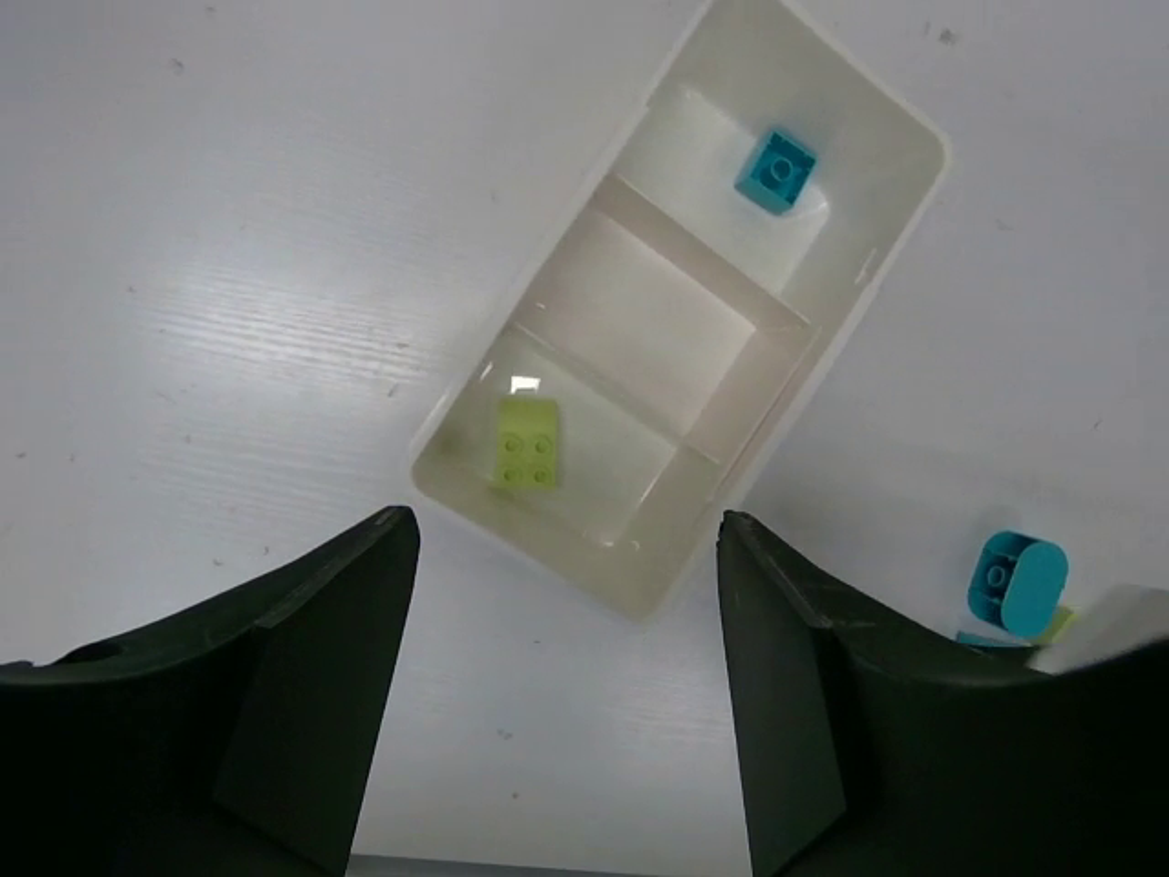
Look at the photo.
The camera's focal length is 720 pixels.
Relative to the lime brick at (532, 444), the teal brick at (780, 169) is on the right in the image.
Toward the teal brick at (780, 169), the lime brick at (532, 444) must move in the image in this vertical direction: up.
